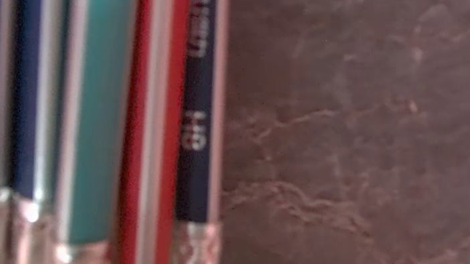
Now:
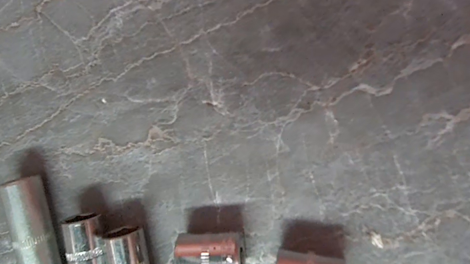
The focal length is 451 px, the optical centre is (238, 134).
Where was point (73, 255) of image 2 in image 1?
out of view
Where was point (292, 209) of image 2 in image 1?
out of view
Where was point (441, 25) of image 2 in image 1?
out of view
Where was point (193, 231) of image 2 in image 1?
out of view
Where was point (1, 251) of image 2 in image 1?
out of view
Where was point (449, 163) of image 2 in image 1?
out of view
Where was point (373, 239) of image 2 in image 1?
out of view
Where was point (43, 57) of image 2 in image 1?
out of view
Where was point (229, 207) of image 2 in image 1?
out of view
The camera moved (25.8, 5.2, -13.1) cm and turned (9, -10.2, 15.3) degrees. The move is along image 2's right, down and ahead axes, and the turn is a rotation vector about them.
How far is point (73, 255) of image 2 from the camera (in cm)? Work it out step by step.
Same point in image 1: out of view, so can't triangulate
Depth ≈ 18.0 cm
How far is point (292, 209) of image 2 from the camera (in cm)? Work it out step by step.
Same point in image 1: out of view, so can't triangulate
Depth ≈ 17.9 cm
